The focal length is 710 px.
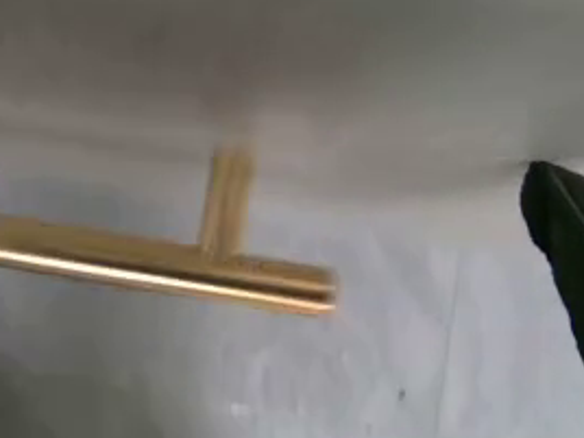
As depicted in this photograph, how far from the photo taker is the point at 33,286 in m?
0.512

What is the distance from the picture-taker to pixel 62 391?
1.688ft

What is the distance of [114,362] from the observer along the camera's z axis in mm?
520

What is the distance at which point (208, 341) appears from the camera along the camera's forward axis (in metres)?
0.531

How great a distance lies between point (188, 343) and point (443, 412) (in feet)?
0.647

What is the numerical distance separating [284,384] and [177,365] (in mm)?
81

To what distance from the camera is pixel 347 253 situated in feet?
1.819

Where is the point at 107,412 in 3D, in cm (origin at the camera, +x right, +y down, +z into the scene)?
(-13.7, 14.3, 52.0)

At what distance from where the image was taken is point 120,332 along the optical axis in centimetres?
52.1

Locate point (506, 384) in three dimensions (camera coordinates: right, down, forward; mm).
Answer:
(159, 124, 564)

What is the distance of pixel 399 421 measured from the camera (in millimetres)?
548

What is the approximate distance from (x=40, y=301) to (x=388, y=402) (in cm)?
26.9

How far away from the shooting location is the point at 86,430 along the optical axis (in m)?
0.517
